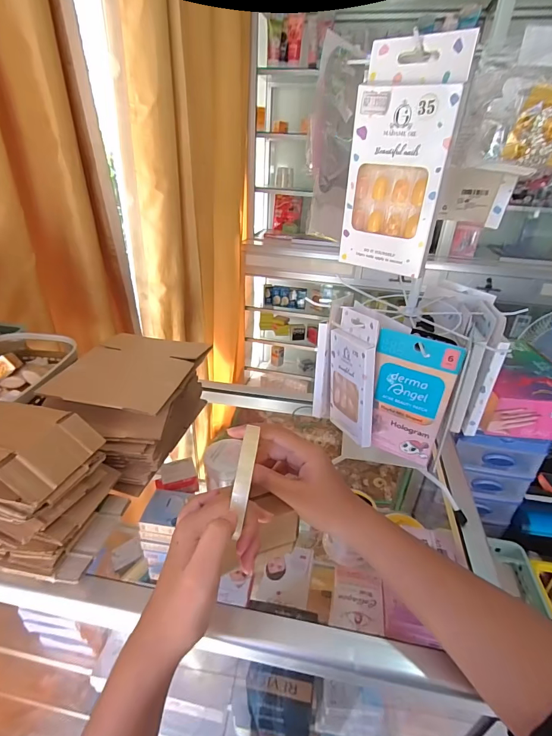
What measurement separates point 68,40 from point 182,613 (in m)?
0.888

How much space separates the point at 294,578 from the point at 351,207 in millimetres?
519

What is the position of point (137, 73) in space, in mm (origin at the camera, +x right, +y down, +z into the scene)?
(-340, -725, 911)

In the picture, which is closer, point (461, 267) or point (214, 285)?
point (214, 285)

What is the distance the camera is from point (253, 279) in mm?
2151

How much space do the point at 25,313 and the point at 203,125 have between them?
2.836 ft

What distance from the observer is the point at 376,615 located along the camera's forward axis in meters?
0.512

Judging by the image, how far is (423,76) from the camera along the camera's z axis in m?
0.238

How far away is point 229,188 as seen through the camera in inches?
56.48

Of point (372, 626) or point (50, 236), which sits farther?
point (50, 236)

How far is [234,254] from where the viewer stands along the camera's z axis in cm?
157.6

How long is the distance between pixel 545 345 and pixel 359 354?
1.292 m

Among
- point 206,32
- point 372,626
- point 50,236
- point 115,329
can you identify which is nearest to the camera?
point 372,626

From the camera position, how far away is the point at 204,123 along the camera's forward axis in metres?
1.219

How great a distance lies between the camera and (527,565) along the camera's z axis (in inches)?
22.15

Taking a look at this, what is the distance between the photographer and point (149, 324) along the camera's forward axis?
1.267m

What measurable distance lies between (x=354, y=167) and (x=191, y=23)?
1175 mm

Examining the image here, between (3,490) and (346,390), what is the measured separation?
0.345 metres

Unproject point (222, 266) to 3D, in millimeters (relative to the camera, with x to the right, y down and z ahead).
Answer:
(-219, -418, 1525)

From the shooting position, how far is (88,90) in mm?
682

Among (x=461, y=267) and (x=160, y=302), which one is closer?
(x=160, y=302)

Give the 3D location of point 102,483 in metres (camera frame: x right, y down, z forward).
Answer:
(-0.195, 0.129, 0.414)

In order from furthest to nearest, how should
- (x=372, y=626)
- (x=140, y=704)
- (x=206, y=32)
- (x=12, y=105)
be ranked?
(x=206, y=32)
(x=12, y=105)
(x=372, y=626)
(x=140, y=704)
